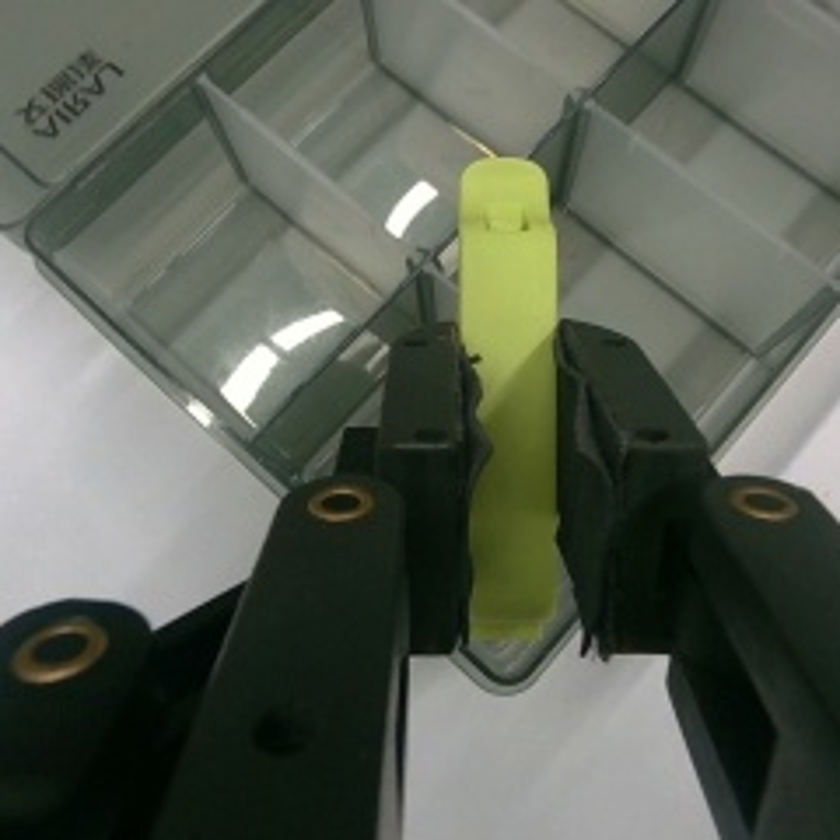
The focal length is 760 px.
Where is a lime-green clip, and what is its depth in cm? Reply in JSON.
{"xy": [509, 243], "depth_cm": 9.3}
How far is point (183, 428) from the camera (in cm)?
18.2
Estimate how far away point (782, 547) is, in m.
0.064
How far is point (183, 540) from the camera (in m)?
0.175
